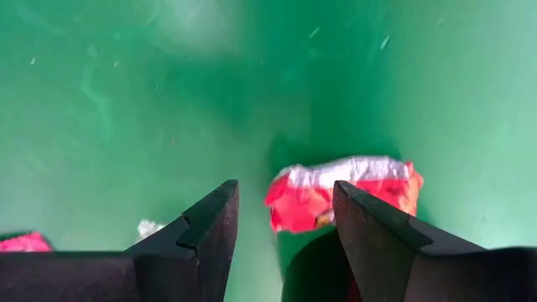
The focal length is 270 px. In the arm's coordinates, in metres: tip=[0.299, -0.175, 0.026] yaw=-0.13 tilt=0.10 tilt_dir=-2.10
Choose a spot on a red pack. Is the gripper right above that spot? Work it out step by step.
Red pack: at (300, 190)
Spot straight below the gripper: (292, 186)
Offset right in the image ≈ 0.003 m
Offset up in the image ≈ -0.002 m
Image right, in the arm's axes = (cos(yaw), sin(yaw)) = (cos(-0.13), sin(-0.13)) = (0.992, -0.130)
Image up, in the arm's axes = (-sin(yaw), cos(yaw)) = (0.130, 0.992)
Move = offset right * image right + offset up * image up = 0.003 * (0.992, -0.130) + (-0.002) * (0.130, 0.992) = (0.003, -0.002) m
Goal = tip + move = (0.299, -0.175) + (0.003, -0.002) = (0.302, -0.177) m
Length of the move = sqrt(0.003^2 + (-0.002)^2) = 0.004 m
Lined up (within 0.02 m)? 0.004 < 0.02, so yes
